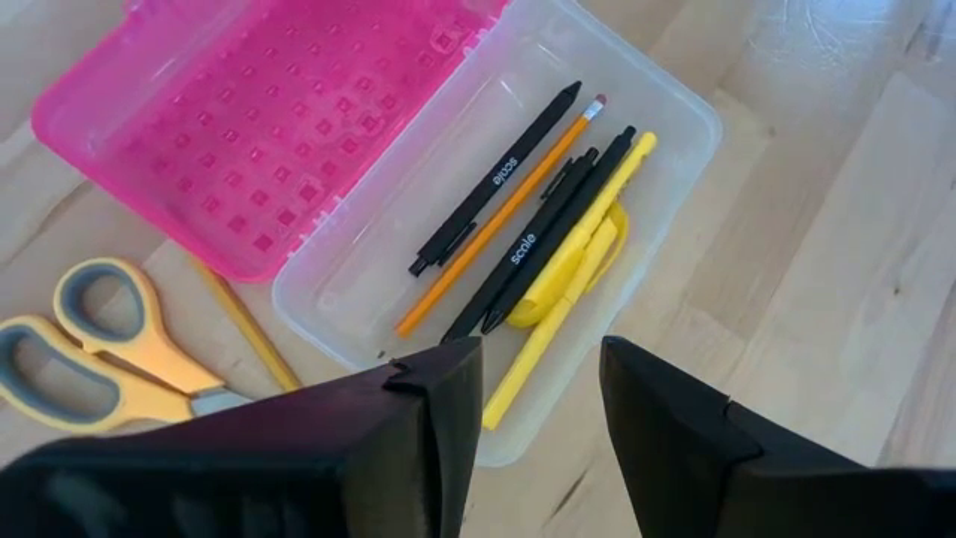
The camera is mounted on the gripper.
How far ahead, along the approach direction, is the yellow marker near x=542, y=296 from the gripper fingers?
a) 0.134 metres
b) 0.086 metres
-> a
In this wrist-cam shot, is the yellow marker near x=542, y=296 on the left or the right side of the fingers?
a) right
b) left
-> a
